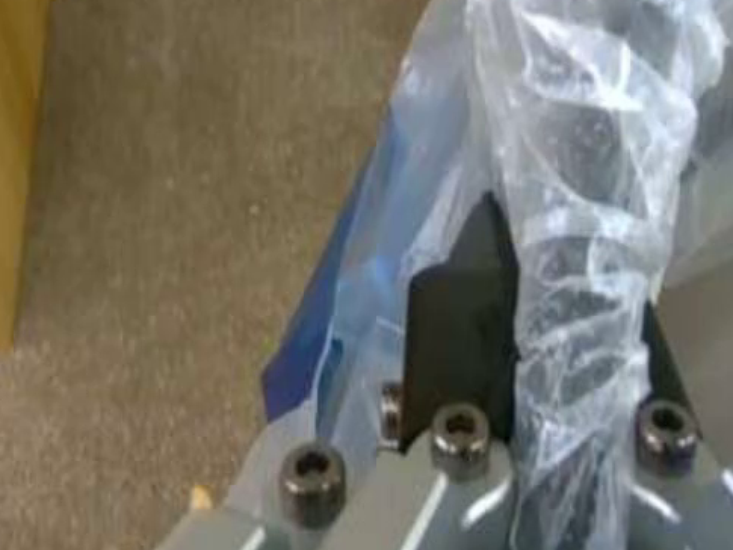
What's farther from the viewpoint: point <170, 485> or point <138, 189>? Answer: point <138, 189>
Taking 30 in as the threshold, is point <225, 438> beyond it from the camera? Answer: no
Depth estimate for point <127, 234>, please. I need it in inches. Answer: 18.8 in
